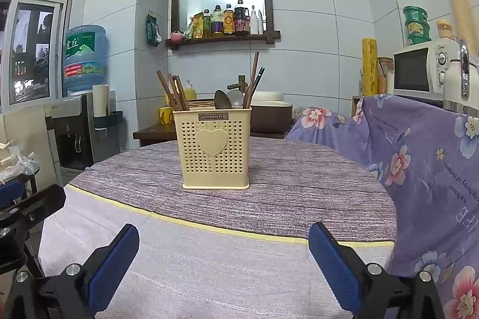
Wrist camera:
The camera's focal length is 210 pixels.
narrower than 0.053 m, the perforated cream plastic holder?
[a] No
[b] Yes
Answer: [a]
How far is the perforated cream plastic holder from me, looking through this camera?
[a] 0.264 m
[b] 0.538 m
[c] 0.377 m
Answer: [c]
